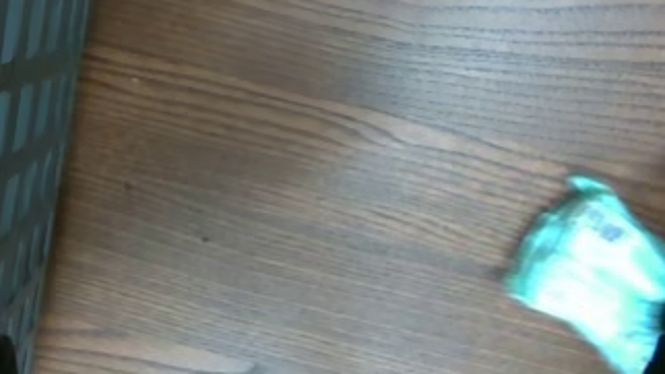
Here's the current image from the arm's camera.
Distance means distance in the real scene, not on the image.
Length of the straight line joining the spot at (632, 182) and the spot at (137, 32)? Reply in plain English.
The straight-line distance between the spot at (632, 182) and the spot at (137, 32) is 29.1 centimetres.
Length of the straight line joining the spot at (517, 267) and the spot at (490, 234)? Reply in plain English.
The straight-line distance between the spot at (517, 267) and the spot at (490, 234) is 2.5 centimetres.
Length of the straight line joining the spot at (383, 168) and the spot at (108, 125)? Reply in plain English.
The straight-line distance between the spot at (383, 168) and the spot at (108, 125) is 15.7 centimetres.
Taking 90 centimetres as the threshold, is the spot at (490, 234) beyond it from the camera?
No
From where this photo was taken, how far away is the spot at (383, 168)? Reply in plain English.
From the lens, the spot at (383, 168) is about 38.0 centimetres away.
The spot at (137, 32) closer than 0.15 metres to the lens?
No
